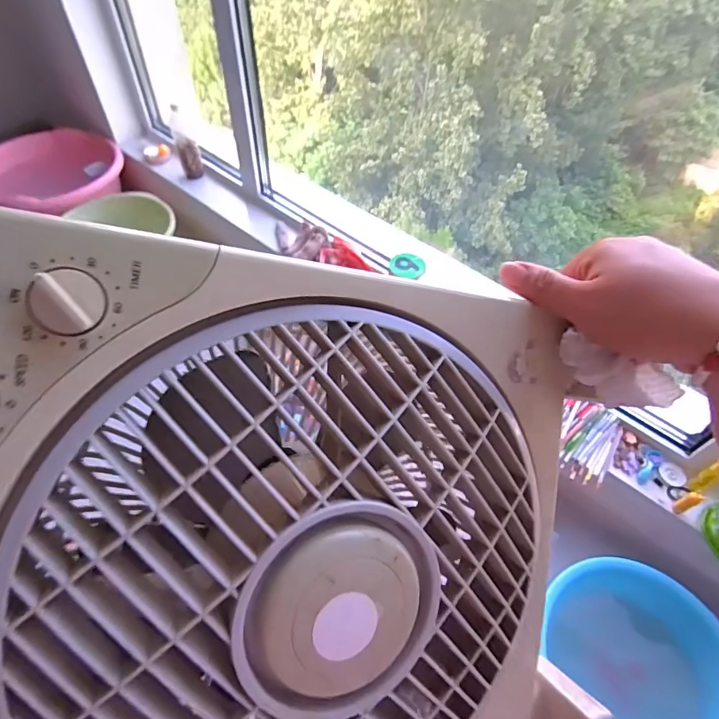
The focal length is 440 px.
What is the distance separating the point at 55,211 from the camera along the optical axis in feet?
4.648

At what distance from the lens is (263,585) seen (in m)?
0.186

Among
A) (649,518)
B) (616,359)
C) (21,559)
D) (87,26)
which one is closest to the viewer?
(21,559)

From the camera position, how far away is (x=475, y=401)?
0.816 ft

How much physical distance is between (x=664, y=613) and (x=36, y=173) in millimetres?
2288

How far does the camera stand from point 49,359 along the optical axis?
16.8 cm

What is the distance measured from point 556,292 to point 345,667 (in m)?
0.227

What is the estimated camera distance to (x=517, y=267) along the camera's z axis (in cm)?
28.3

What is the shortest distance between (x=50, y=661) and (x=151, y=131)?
1895 millimetres

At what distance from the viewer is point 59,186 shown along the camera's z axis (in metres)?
1.749

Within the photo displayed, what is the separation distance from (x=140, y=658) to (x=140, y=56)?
1.909 meters

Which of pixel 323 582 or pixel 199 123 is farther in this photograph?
pixel 199 123

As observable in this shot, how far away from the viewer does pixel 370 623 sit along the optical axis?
198 millimetres

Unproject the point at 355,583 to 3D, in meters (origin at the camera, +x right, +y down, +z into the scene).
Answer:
(-0.002, 0.099, 0.196)

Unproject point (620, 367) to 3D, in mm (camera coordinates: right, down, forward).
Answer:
(149, 4, 252)

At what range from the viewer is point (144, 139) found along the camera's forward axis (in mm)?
1650

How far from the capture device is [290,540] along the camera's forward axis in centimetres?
19.0

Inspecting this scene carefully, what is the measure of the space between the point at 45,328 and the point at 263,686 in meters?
0.171

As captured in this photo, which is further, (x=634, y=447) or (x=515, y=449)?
(x=634, y=447)

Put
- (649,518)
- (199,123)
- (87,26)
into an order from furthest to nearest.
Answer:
(199,123) > (87,26) > (649,518)

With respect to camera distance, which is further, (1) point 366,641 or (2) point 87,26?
(2) point 87,26

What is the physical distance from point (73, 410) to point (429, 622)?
0.191 meters

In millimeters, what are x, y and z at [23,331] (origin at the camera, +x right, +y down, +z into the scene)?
(-124, -10, 163)
